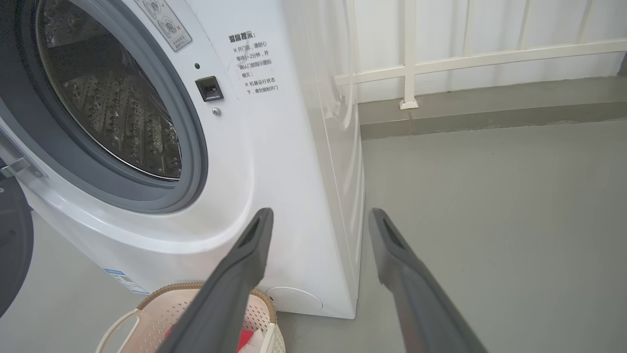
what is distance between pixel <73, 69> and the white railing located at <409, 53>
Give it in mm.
Roughly 1137 millimeters

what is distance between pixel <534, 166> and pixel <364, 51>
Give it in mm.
Roughly 828 millimeters

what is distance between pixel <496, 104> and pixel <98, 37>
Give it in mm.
Roughly 1333 millimeters

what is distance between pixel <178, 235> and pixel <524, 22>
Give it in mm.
Roughly 1355 millimeters

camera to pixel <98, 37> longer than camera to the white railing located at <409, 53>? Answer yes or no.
No

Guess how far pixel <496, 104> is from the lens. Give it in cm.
Roughly 95.6 centimeters

